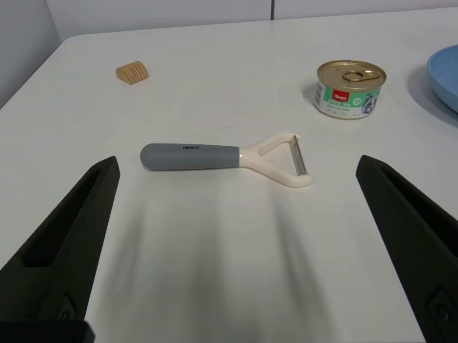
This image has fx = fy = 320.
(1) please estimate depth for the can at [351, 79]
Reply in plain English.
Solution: The can at [351, 79] sits about 312 millimeters away.
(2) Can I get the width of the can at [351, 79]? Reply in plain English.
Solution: I'd say 57 millimeters.
